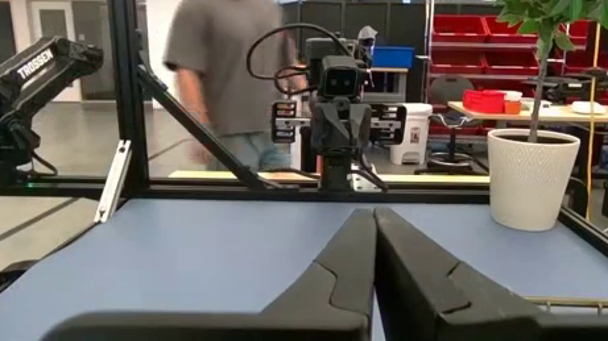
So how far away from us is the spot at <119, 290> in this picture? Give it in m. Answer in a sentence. From the lens, the spot at <119, 290> is about 0.471 meters away.
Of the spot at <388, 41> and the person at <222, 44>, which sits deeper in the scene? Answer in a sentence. Ranking the spot at <388, 41> and the person at <222, 44> by depth, the farther comes out as the spot at <388, 41>.
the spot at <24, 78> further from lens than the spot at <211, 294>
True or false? True
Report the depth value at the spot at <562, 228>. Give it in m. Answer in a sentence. The spot at <562, 228> appears at a camera distance of 0.619 meters.
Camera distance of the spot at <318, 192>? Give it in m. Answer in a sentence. From where the picture was taken, the spot at <318, 192> is about 0.739 meters away.
